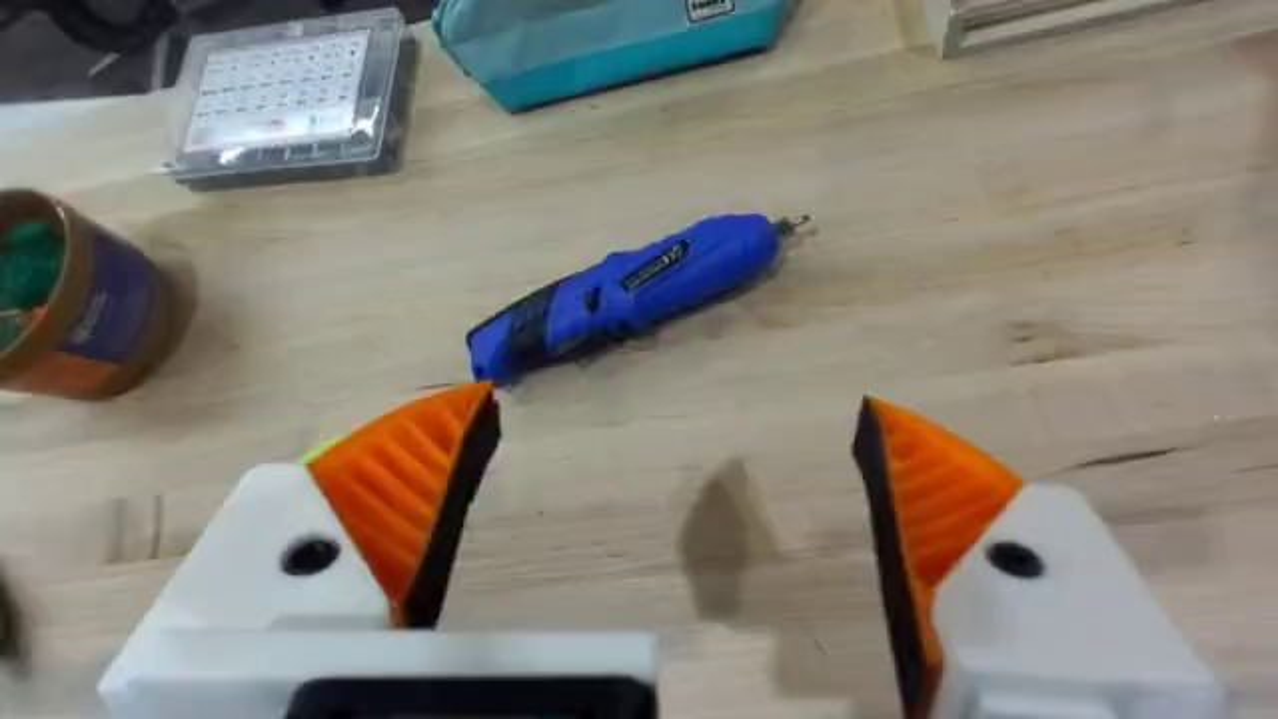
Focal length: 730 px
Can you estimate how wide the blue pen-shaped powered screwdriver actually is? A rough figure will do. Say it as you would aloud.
five centimetres
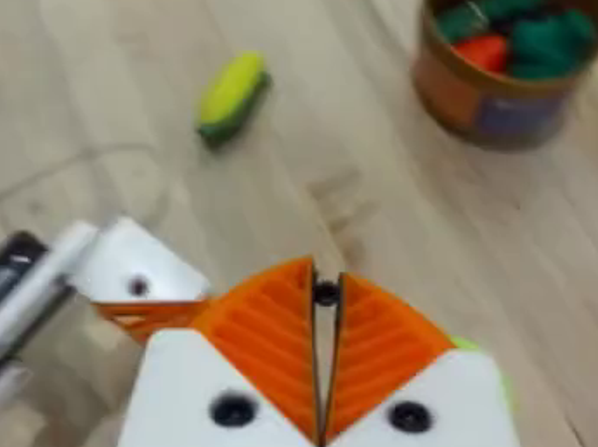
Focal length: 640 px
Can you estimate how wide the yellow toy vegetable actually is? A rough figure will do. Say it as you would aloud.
four centimetres
